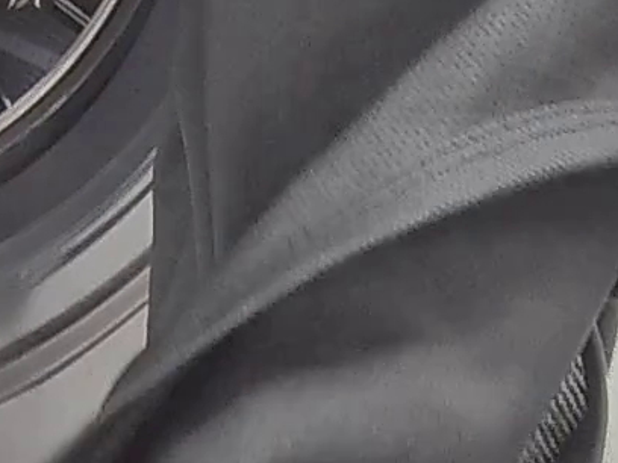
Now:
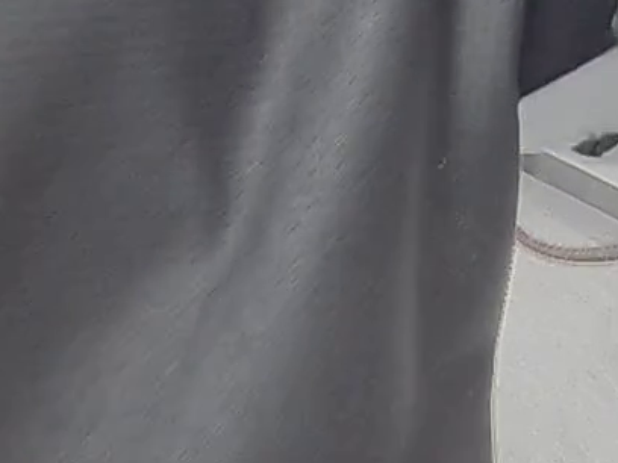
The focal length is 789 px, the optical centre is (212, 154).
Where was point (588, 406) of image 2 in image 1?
out of view
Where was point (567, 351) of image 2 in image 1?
out of view
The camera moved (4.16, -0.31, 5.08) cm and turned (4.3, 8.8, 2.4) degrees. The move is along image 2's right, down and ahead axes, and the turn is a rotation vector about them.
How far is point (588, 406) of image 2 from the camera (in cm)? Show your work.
Match in image 1: out of view, so can't triangulate
Depth by eye ≈ 112.2 cm
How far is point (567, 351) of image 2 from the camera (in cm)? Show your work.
Match in image 1: out of view, so can't triangulate
Depth by eye ≈ 127.8 cm
